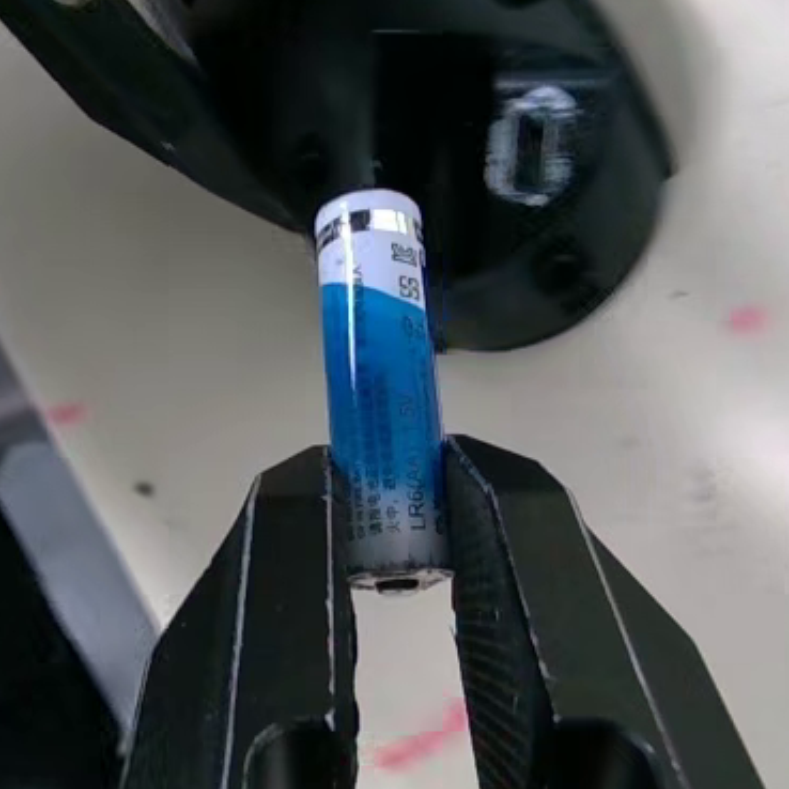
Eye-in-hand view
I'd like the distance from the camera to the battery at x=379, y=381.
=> 97mm
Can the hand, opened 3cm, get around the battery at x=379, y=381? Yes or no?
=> yes
